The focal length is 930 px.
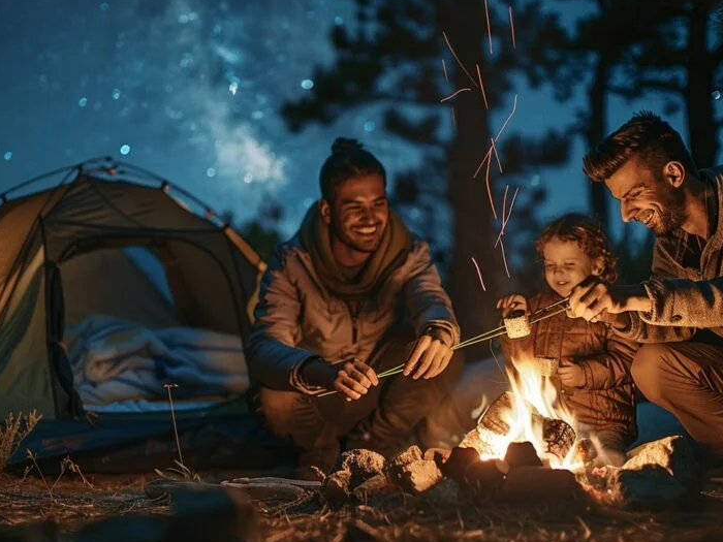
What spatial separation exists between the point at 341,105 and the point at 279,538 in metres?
9.15

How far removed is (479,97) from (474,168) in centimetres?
90

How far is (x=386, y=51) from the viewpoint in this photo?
37.4 feet

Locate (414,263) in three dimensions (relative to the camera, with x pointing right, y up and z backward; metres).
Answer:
(0.29, 0.04, -5.02)

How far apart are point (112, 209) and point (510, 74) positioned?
7077 mm

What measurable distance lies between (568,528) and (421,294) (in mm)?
2265

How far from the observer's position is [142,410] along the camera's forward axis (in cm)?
617

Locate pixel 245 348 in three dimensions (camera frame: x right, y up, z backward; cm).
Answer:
(-72, -48, -577)

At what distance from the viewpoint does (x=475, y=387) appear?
5.33 meters

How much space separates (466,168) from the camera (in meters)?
10.3

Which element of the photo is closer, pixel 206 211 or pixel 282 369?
pixel 282 369

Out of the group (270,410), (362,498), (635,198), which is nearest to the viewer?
(362,498)

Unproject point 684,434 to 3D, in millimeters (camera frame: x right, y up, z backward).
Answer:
(1600, -809, -4660)

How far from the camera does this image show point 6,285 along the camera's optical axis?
5.81m

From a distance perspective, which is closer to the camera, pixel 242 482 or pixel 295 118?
pixel 242 482

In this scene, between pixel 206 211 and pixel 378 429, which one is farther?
pixel 206 211

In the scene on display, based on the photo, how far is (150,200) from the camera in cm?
696

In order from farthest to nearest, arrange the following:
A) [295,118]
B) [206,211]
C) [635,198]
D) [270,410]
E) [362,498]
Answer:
[295,118] → [206,211] → [270,410] → [635,198] → [362,498]

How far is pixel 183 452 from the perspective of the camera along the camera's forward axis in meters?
5.14

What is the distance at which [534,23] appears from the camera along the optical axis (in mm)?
11749

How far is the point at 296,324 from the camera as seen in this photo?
4896 millimetres

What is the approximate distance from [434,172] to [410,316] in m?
9.28

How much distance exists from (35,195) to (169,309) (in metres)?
2.19
